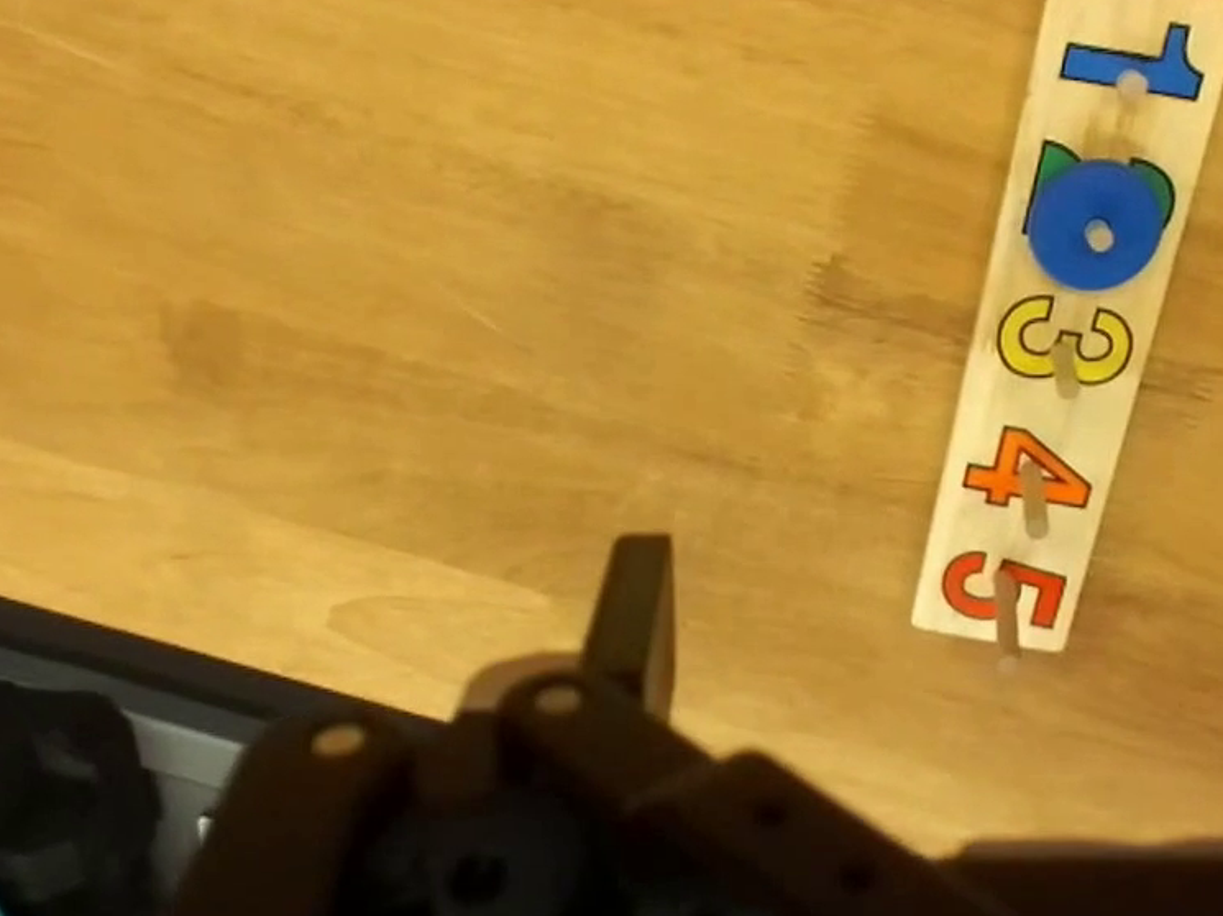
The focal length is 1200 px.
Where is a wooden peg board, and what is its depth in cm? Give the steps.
Location: (1123, 30)
Endpoints: (984, 293), (1154, 331)
Apparent size = sqrt((1154 - 984)**2 + (331 - 293)**2) = 174 px
True size ~ 5.4 cm
Depth = focal length * true size / apparent size = 1200 * 5.4 / 174 = 37.2 cm
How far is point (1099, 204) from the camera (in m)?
0.355
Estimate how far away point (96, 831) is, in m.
0.864
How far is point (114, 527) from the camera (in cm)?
45.6
